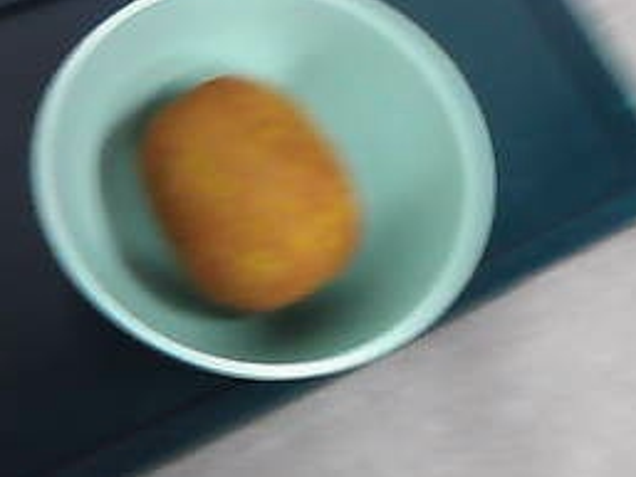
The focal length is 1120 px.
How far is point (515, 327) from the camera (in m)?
0.377
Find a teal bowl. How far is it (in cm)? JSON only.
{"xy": [357, 63], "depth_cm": 35.2}
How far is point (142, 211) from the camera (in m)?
0.346
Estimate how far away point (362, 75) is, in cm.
35.4
